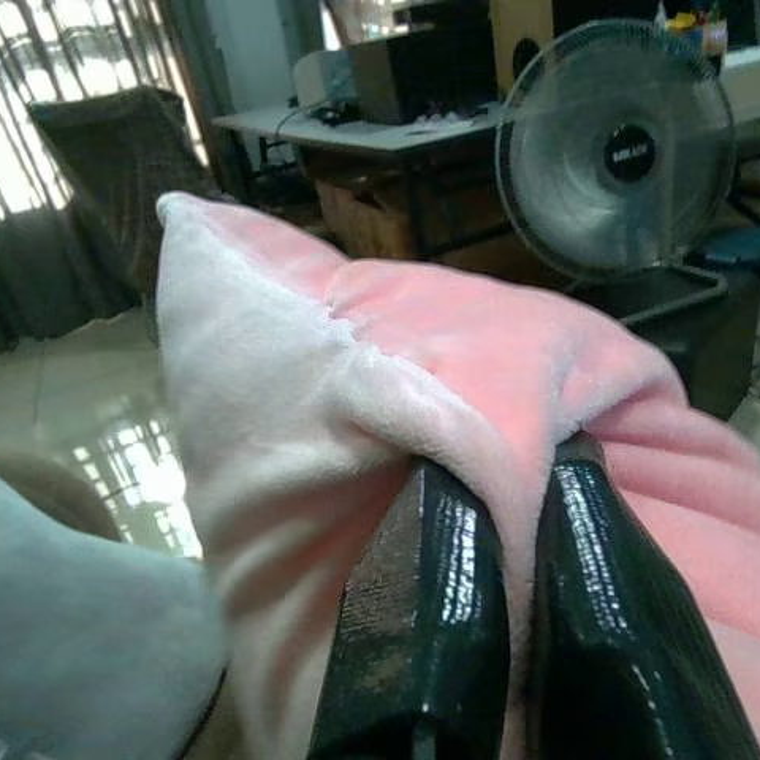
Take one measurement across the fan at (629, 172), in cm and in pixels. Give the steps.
True size ≈ 40.9 cm
Endpoints: (497, 172), (732, 172)
Size in the image = 732 - 497 = 235 px
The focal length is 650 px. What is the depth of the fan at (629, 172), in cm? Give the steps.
Depth = focal length × true size / size in the image = 650 × 40.9 / 235 = 113.1 cm
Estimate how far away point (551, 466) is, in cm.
8.0
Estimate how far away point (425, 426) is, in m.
0.076
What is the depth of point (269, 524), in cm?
11.4
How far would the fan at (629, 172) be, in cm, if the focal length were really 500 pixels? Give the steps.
Depth = focal length × true size / size in the image = 500 × 40.9 / 235 = 87.0 cm
